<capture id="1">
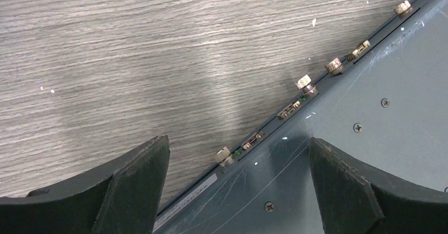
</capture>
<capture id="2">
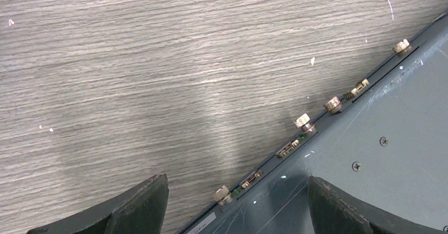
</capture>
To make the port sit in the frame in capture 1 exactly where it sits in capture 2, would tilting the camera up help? Yes
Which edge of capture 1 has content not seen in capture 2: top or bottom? Bottom
